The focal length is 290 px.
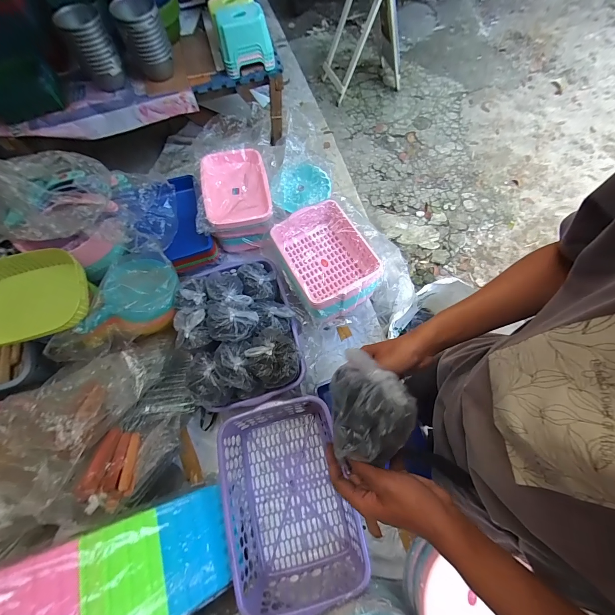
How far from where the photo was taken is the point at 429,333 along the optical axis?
0.411 metres

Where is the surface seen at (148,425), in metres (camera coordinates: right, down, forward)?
(-0.425, 0.315, 0.776)

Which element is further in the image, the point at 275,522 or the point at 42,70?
the point at 42,70

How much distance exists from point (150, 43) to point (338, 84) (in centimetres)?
114.0

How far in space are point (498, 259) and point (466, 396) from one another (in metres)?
1.496

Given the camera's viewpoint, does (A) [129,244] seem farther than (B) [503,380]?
Yes

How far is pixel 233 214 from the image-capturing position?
962 mm

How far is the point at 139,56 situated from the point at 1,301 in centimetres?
117.3

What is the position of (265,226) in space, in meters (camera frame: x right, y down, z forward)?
(-0.140, -0.266, 0.963)

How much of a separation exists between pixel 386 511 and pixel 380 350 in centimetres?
20.0

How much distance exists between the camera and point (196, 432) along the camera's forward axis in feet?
2.990

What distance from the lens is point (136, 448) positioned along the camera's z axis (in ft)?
2.211

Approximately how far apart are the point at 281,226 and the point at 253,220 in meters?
0.138

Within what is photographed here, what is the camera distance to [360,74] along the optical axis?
2.038 meters

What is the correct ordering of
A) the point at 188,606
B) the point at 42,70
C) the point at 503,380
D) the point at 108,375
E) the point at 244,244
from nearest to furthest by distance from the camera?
the point at 503,380, the point at 188,606, the point at 108,375, the point at 244,244, the point at 42,70

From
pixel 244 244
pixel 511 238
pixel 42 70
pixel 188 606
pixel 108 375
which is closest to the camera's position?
pixel 188 606

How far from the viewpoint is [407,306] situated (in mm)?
883

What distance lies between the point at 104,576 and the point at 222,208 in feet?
3.112

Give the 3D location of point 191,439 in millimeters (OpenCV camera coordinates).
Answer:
(-357, 405, 896)

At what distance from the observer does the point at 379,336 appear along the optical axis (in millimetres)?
997

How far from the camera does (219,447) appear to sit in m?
0.782

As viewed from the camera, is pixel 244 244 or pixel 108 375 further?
pixel 244 244

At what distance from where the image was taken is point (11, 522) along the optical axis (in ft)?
1.827
